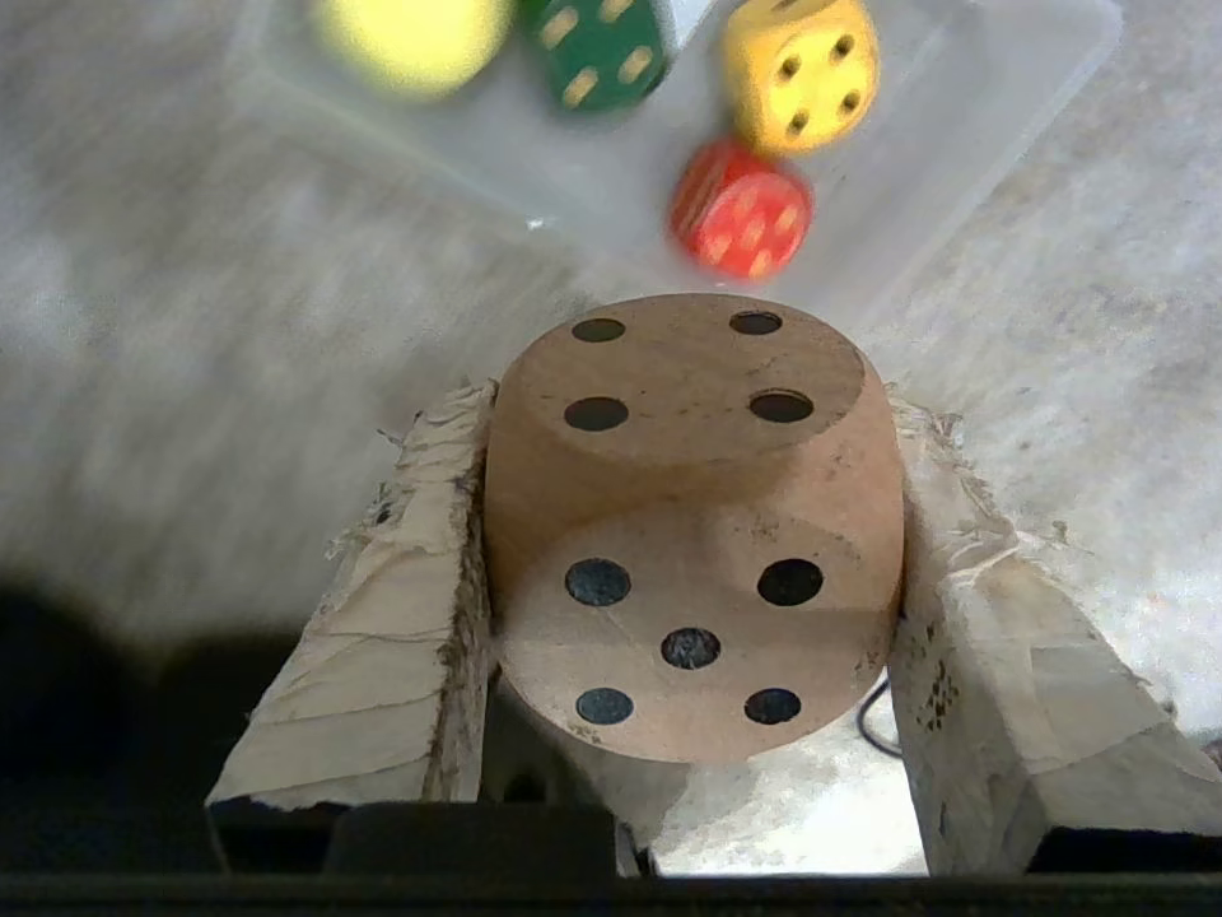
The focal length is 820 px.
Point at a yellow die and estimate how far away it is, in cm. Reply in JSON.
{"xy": [801, 42], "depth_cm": 30.2}
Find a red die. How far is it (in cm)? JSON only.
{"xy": [738, 214], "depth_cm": 33.9}
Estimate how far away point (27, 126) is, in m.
0.320
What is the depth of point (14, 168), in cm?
32.8
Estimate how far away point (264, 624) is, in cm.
50.4
